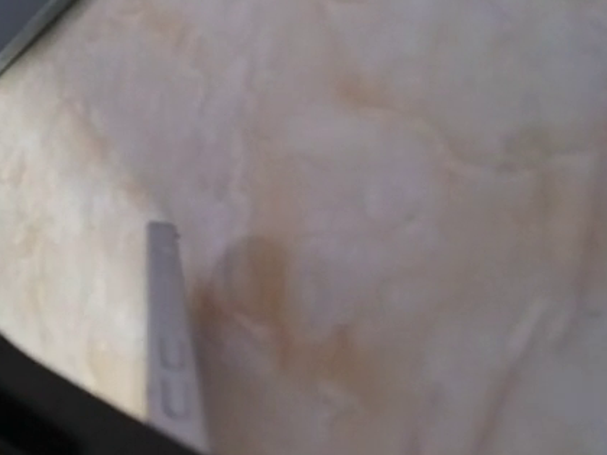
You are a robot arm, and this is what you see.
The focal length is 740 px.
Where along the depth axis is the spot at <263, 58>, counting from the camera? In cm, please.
18.7
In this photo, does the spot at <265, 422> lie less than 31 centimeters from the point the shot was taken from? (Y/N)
Y.
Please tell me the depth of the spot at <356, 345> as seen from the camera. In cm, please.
15.4
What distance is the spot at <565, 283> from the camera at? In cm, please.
12.1
